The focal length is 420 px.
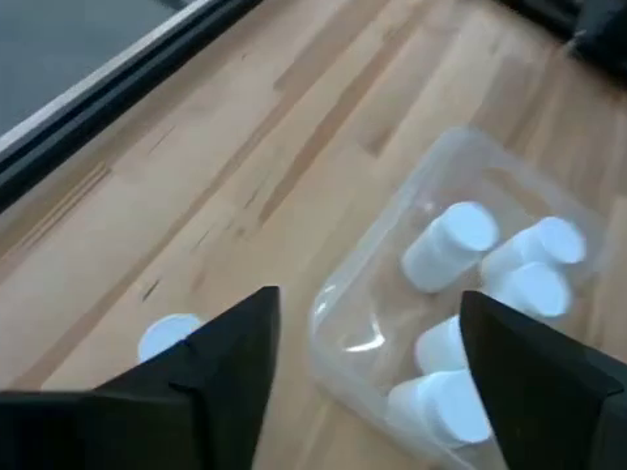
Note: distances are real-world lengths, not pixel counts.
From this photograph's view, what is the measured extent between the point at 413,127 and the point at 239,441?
36.6 centimetres

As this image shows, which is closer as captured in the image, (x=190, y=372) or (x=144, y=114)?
(x=190, y=372)

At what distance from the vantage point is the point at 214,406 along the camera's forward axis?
0.06m

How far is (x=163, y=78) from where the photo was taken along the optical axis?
0.36 metres

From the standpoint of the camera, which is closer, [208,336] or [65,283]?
[208,336]

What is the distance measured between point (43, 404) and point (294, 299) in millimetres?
264

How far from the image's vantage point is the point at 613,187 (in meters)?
0.42

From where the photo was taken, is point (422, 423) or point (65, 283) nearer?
point (422, 423)

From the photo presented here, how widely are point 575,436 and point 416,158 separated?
13.23 inches

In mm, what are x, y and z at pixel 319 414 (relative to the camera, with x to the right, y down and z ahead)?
(4, 113, 266)

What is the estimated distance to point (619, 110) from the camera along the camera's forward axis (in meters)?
0.48

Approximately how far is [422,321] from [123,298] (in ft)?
0.67

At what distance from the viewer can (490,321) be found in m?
0.09

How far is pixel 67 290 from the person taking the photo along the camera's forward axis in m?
0.27

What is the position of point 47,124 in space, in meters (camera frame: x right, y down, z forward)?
(-0.180, -0.075, 0.296)

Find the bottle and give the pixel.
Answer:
(169, 336)

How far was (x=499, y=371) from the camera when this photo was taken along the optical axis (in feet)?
0.28

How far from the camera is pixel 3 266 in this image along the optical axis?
26.8cm
